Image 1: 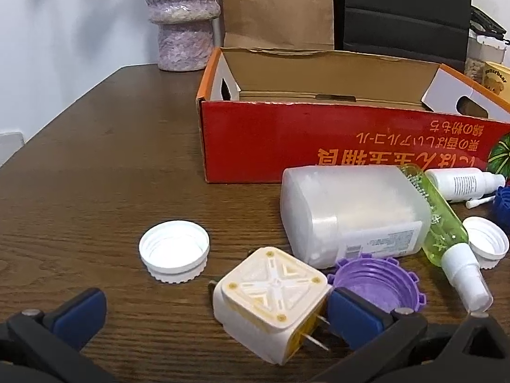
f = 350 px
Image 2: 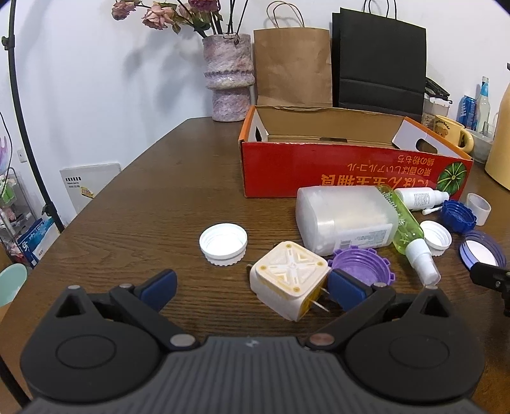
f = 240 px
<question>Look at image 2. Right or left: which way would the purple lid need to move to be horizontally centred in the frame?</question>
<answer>left</answer>
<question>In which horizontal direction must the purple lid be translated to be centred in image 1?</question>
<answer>left</answer>
